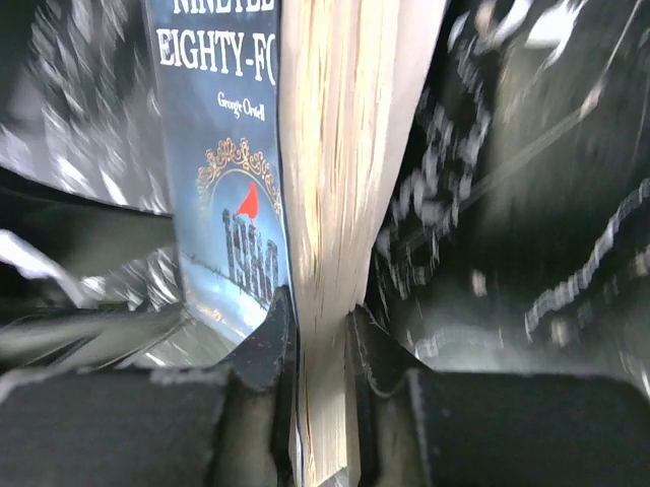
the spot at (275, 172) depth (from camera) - 13.6 centimeters
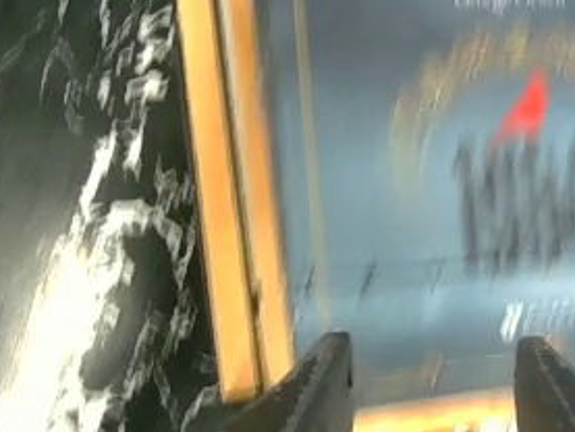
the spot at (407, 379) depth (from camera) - 23.4 centimeters
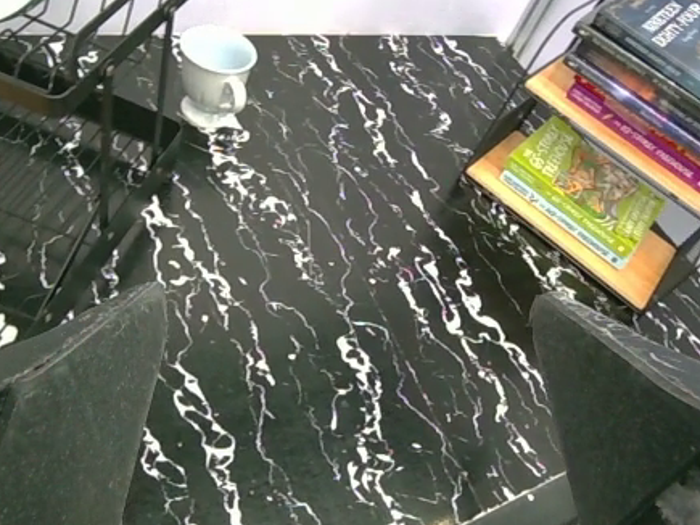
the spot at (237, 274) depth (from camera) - 64.5 centimeters
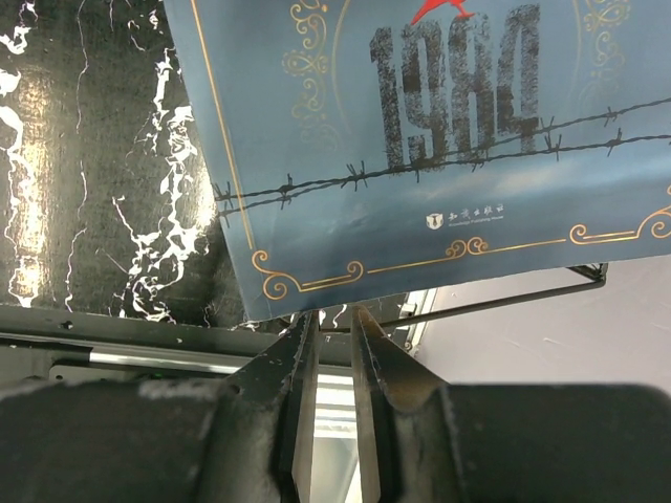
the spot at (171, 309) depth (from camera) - 41.8 centimeters
